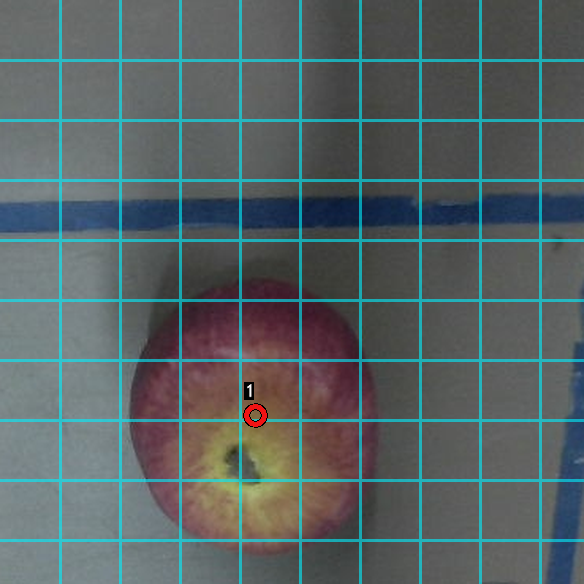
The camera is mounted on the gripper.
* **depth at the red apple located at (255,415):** 195 millimeters
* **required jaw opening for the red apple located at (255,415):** 68 millimeters
